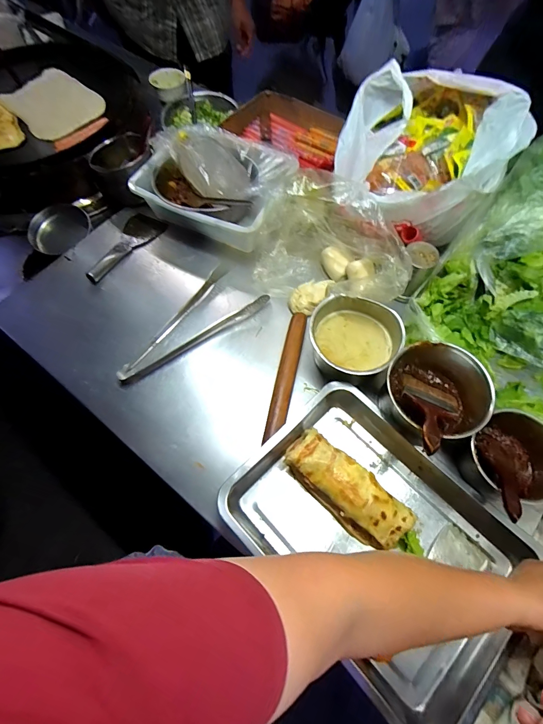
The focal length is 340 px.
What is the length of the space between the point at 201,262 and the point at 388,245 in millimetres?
397

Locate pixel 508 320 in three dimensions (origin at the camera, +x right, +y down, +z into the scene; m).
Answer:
(0.414, -0.073, 0.601)

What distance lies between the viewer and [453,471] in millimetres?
551

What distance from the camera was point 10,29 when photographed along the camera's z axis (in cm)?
114.1

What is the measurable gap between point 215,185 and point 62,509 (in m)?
1.533

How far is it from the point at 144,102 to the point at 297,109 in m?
0.434

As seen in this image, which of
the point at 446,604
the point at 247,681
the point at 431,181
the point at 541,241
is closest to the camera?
the point at 247,681

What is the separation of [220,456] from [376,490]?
9.99 inches

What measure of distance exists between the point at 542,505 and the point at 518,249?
408mm

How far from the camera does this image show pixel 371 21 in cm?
160.0

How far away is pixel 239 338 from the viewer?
0.664 meters

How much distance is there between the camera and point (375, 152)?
67.1cm

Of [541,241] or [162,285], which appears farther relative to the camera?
[162,285]

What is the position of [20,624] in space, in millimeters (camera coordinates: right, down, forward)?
(-99, 104, 136)

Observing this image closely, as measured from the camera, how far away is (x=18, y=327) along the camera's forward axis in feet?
2.268

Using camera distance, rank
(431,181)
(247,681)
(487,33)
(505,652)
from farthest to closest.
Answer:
(487,33)
(431,181)
(505,652)
(247,681)

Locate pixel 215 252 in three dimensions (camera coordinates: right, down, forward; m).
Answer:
(-0.127, -0.249, 0.779)

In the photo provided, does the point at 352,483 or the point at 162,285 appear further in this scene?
the point at 162,285

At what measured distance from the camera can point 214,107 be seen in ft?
3.353

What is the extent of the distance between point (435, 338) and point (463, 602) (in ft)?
1.310

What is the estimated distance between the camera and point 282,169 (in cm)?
76.0

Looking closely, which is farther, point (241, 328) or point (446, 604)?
point (241, 328)

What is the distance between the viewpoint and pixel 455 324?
2.132 ft
